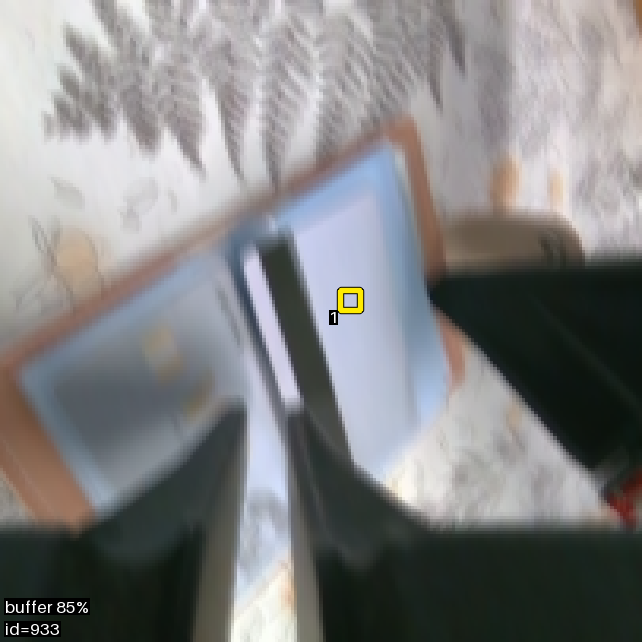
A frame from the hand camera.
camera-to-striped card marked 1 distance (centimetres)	18
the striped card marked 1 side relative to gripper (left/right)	right
